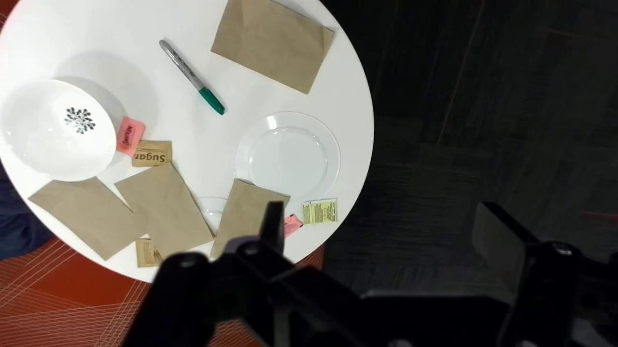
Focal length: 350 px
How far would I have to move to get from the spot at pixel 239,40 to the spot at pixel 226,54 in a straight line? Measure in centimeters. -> It comes to 3.0 cm.
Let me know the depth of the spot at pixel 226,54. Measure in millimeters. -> The depth is 540 mm.
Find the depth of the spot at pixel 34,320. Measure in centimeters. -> Maybe 101.6 cm.
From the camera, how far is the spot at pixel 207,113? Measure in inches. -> Looks like 22.7 in.
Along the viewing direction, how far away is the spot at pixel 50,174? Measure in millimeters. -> Roughly 520 mm.
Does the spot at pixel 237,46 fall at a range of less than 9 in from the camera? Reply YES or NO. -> NO
